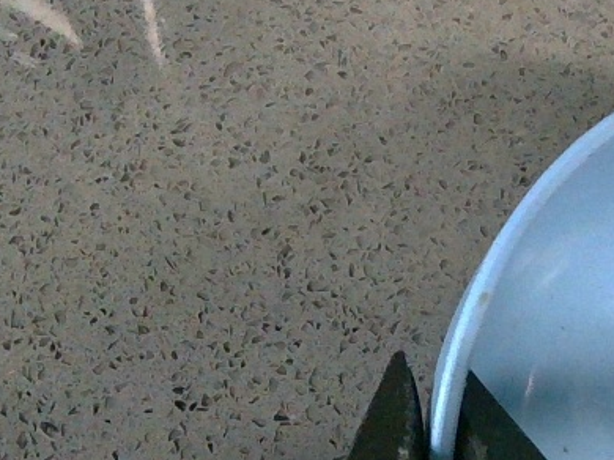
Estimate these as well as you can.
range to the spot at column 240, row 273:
15.2 centimetres
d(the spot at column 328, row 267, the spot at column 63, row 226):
6.4 centimetres
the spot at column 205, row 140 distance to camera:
16.5 centimetres
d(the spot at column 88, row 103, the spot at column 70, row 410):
7.8 centimetres
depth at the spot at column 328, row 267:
15.2 centimetres
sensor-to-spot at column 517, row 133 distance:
16.6 centimetres
